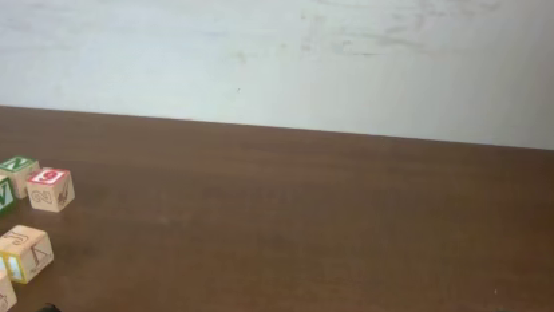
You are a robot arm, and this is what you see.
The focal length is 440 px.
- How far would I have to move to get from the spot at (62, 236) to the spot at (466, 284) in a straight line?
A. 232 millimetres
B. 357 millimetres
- B
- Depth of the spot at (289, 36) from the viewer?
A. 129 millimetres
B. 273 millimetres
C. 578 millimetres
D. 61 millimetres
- C
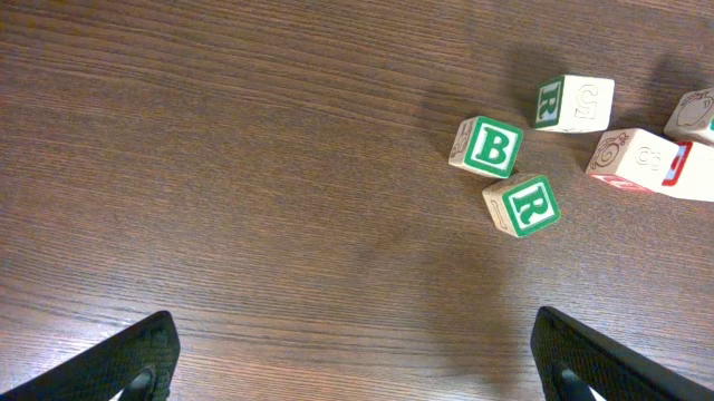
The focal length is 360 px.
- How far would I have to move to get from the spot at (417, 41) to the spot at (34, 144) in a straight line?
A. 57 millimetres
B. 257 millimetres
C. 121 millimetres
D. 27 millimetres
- B
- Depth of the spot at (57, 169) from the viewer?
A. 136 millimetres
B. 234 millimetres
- B
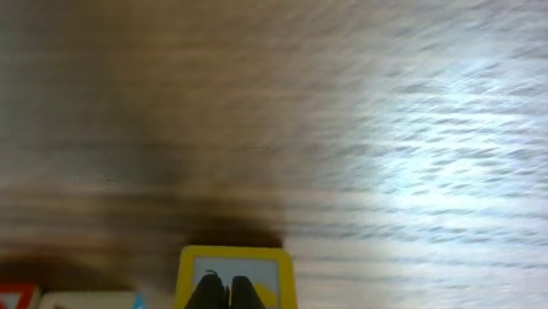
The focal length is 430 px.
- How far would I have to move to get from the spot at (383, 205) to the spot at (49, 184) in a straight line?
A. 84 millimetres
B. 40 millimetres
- A
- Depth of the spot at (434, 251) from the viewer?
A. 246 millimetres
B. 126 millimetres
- B
